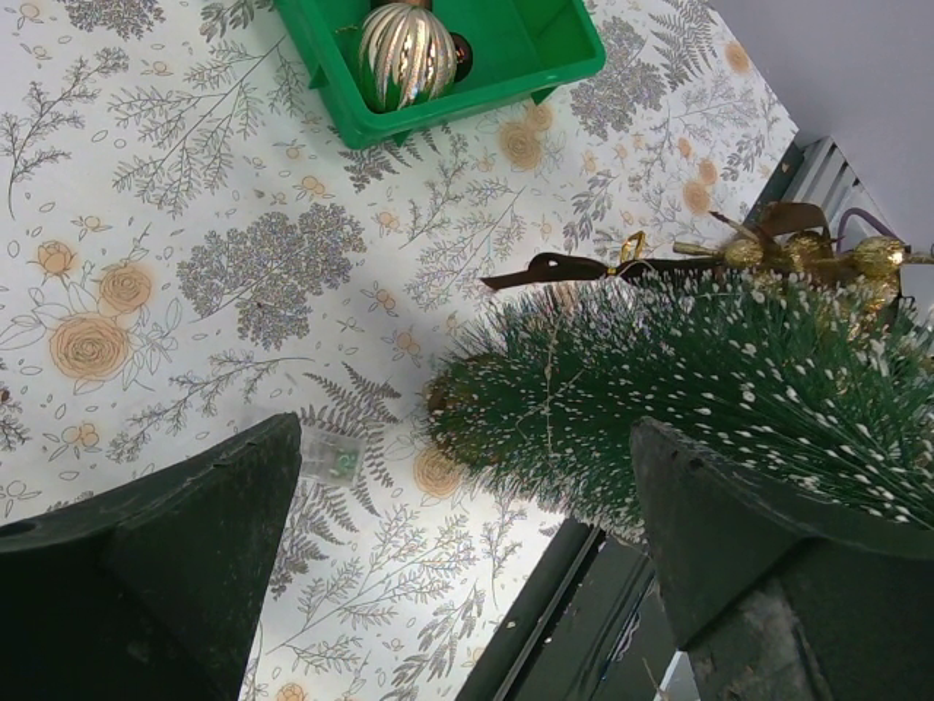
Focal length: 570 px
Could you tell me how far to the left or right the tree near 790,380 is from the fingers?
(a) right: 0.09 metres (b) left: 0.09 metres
(a) right: 0.09 metres
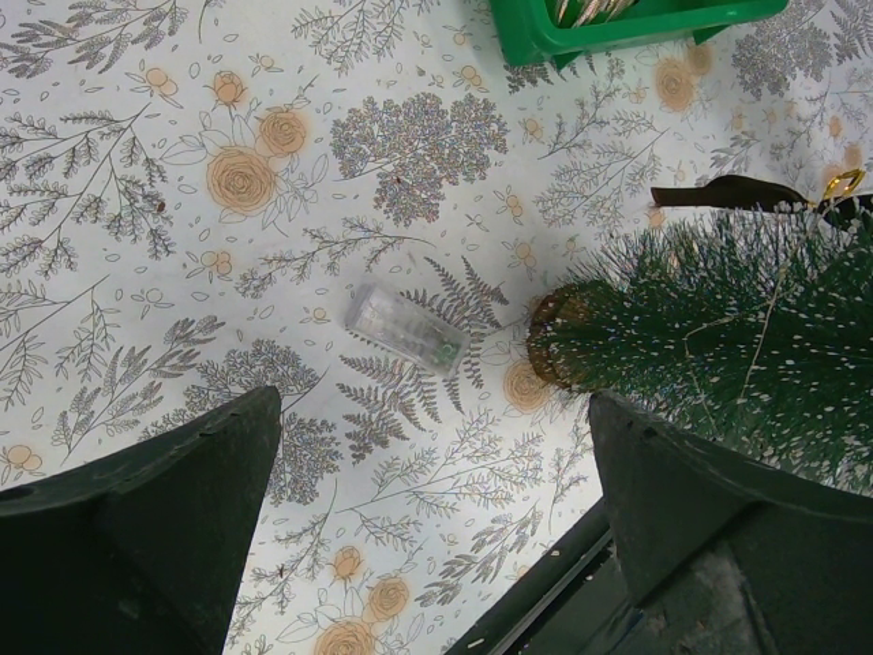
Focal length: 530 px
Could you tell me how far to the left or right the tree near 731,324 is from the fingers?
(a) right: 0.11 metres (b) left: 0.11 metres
(a) right: 0.11 metres
